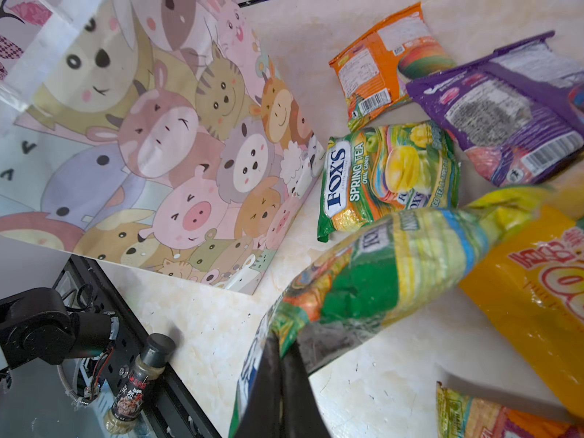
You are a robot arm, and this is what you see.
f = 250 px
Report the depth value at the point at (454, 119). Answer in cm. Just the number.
24.7
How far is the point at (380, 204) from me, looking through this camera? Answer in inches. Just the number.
10.1
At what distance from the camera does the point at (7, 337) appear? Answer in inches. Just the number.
11.4
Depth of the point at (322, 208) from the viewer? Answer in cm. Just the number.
29.5
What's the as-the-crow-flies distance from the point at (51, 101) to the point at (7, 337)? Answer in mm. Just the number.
359
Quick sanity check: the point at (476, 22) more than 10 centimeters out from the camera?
yes
